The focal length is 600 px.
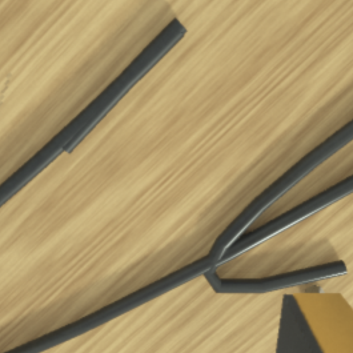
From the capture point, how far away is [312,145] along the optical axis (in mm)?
146

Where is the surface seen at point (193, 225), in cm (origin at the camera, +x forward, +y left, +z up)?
(14.9, -0.4, -1.2)

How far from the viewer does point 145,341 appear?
0.16 metres

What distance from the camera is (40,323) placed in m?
0.15

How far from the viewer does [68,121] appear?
0.443 feet

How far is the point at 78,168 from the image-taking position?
0.14 metres

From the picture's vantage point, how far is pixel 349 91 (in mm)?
143

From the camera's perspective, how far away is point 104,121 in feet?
0.45

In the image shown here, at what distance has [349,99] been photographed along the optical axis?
0.14 m

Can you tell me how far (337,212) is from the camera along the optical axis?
0.15 metres
